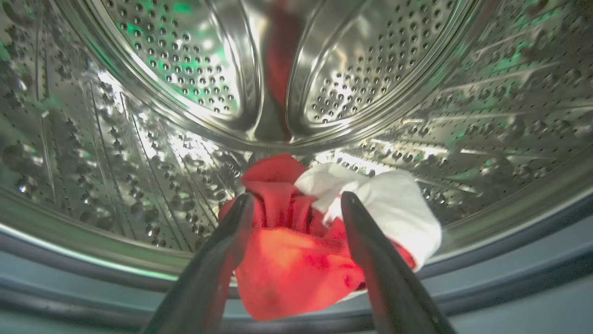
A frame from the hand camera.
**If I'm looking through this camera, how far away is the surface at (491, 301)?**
20 cm

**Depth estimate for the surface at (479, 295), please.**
21 cm

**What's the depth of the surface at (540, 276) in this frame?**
18 cm

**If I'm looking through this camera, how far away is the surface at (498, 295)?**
20 cm

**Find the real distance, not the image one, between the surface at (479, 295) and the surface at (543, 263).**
6 cm

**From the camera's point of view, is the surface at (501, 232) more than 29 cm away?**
no

